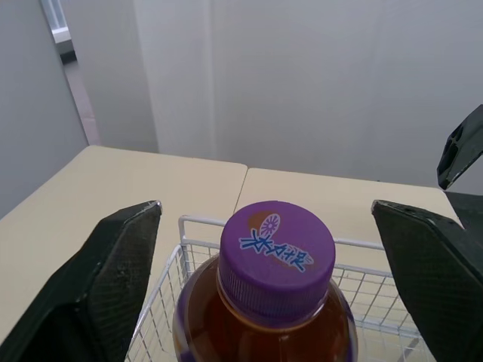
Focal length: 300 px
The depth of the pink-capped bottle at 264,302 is 6.6 centimeters.
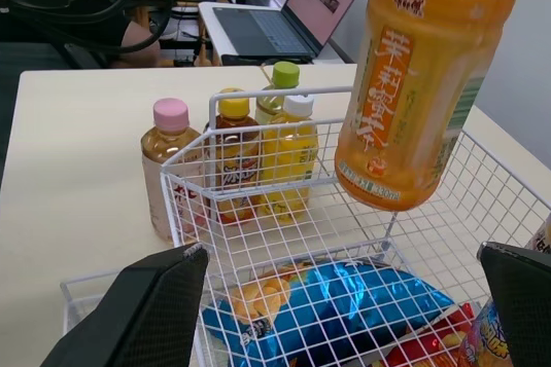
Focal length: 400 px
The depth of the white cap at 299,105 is 40.7 centimeters.
